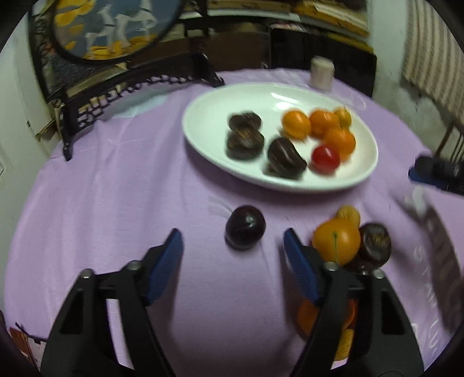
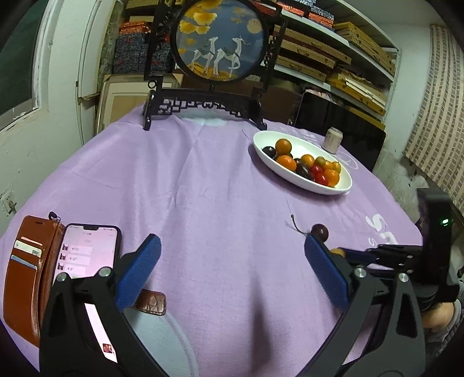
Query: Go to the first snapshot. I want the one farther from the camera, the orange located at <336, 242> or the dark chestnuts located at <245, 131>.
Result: The dark chestnuts
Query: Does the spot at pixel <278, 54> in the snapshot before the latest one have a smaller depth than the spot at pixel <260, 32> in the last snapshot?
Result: No
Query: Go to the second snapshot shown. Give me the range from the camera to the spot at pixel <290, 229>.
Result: Roughly 9.1 inches
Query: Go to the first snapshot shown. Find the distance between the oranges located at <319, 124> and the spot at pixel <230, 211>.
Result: Roughly 6.1 inches
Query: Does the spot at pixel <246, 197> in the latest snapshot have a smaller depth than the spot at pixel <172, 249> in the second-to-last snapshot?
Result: No
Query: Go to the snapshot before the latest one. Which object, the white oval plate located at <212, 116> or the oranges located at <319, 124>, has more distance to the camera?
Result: The white oval plate
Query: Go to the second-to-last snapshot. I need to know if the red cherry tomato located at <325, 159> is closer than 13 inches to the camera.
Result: Yes
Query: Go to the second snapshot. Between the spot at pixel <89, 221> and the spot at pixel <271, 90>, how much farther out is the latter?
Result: Roughly 38.4 inches
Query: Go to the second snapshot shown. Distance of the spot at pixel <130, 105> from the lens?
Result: Roughly 41.6 inches
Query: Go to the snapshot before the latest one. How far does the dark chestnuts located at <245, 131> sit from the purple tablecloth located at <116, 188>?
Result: Roughly 6.2 inches
